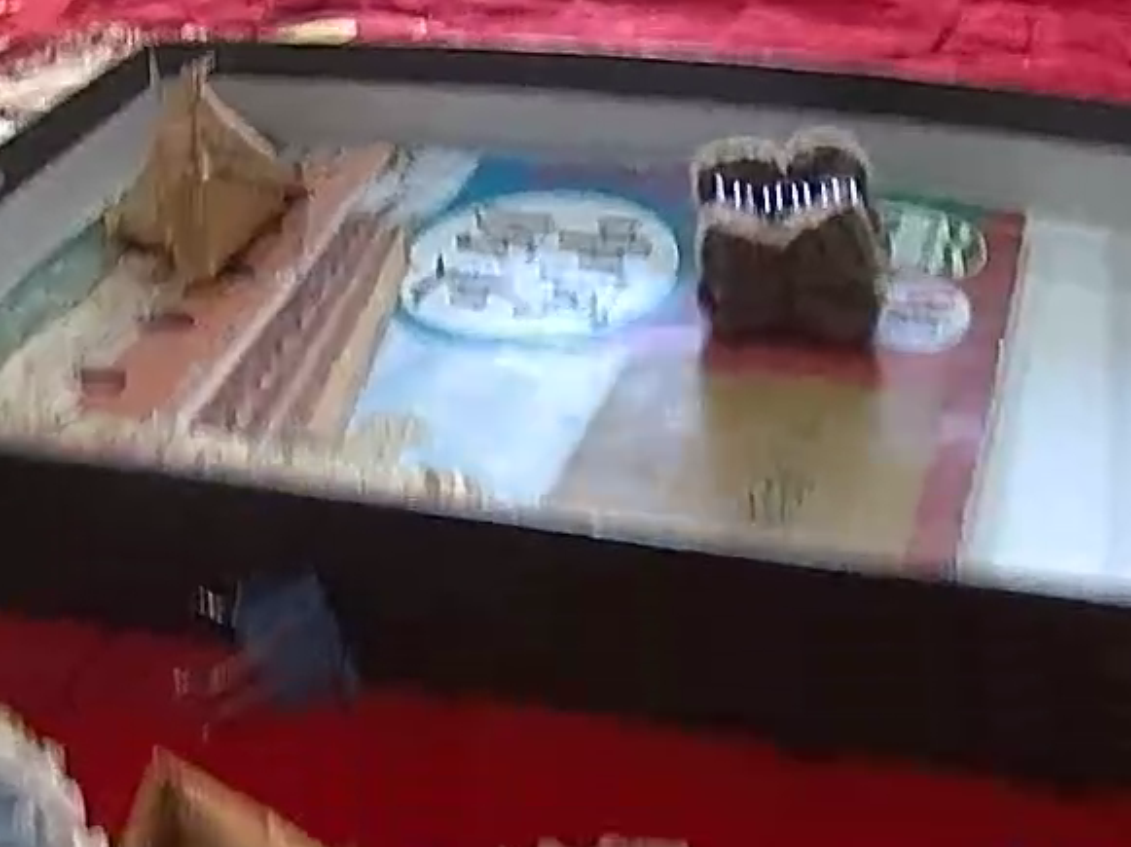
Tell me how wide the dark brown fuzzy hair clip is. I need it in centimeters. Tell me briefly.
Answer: About 4.3 centimeters, judging by the image.
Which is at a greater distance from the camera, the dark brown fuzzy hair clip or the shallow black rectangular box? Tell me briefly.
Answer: That's the dark brown fuzzy hair clip.
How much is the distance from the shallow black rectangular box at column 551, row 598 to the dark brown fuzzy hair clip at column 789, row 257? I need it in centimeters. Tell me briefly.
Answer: Just about 12.1 centimeters.
